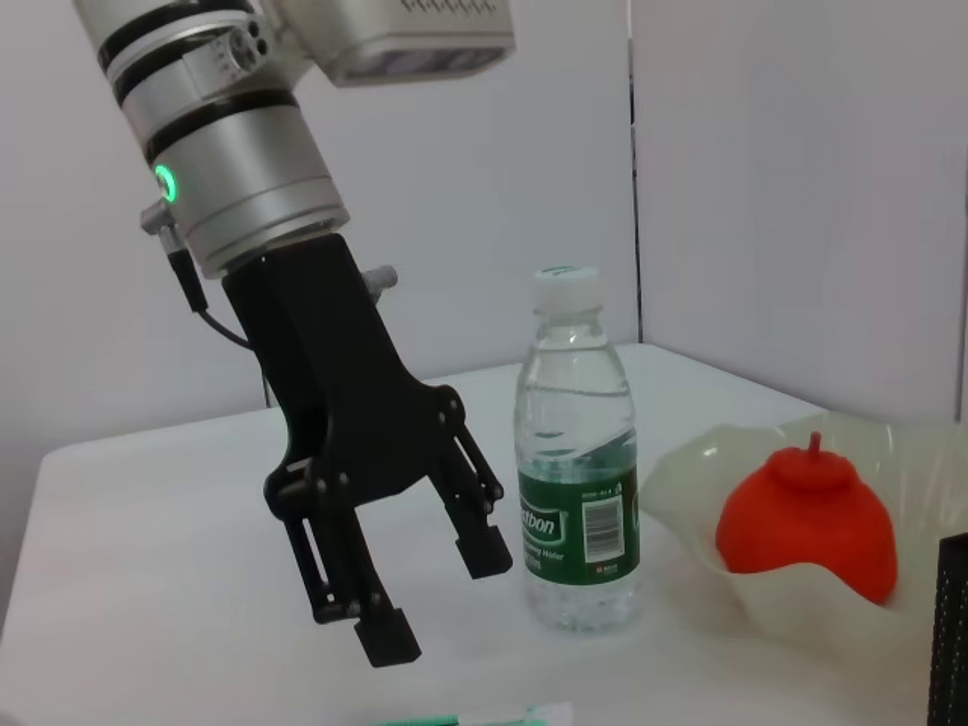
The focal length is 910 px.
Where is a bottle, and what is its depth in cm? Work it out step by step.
Location: (577, 409)
Endpoints: (567, 267), (586, 631)
Apparent span = sqrt((586 - 567)^2 + (631 - 267)^2) = 364 px
Real span ≈ 18.0 cm
Depth = focal length * real span / apparent span = 910 * 18.0 / 364 = 45.0 cm
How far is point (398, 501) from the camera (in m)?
0.628
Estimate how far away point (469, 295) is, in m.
0.909
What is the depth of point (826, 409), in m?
0.758
